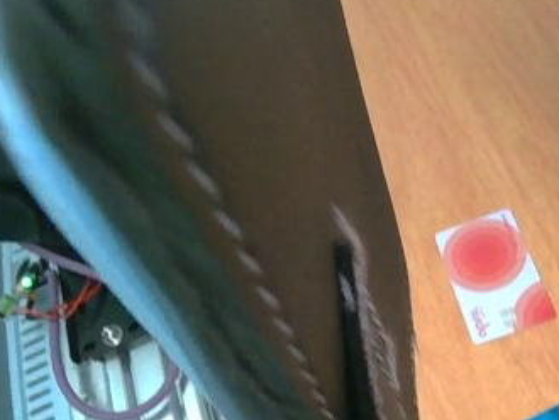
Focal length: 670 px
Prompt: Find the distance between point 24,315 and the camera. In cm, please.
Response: 48.9 cm from the camera.

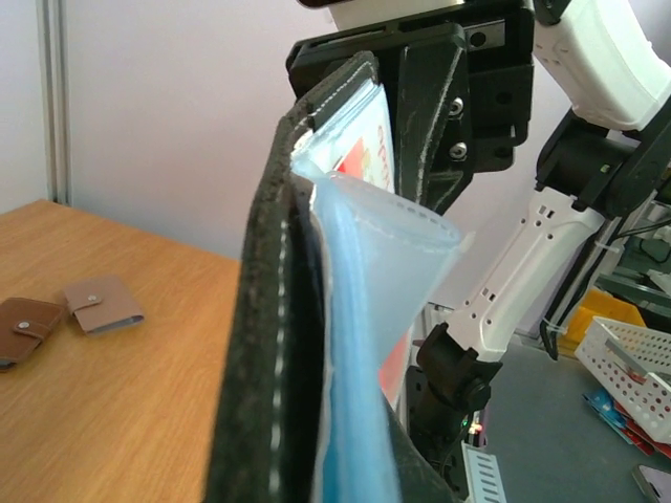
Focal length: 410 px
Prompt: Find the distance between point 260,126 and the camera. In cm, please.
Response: 72.0 cm from the camera.

